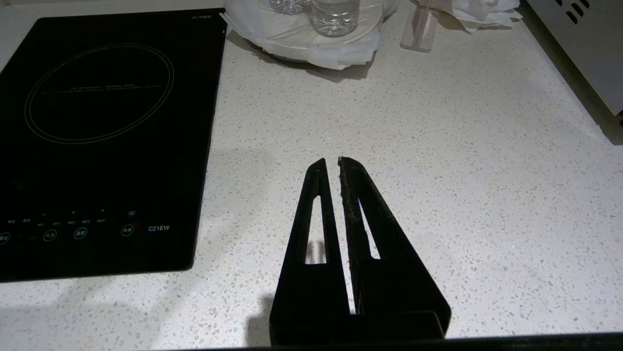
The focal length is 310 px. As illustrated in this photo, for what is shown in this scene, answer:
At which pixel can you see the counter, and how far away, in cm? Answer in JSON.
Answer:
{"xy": [438, 146], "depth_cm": 35.8}

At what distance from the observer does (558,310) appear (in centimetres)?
26.6

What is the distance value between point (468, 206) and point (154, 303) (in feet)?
1.025

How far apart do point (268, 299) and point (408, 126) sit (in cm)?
24.9

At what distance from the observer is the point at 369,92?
15.98 inches

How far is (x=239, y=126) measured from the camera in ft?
1.248

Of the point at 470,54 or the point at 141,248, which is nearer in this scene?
the point at 141,248

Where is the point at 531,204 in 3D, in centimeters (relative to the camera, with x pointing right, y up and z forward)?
(22.5, -2.8, 31.8)

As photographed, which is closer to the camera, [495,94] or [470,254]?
[470,254]

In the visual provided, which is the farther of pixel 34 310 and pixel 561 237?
pixel 561 237

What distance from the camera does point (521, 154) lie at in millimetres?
351

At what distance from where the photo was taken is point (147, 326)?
26.6 centimetres

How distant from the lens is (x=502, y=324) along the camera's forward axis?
0.261 metres

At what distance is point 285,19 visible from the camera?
0.440m

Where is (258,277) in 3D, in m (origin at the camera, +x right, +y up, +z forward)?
(-0.048, -0.091, 0.286)

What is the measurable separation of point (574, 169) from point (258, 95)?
37.5cm

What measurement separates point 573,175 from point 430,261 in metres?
0.195

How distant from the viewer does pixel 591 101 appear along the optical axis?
39.1 centimetres
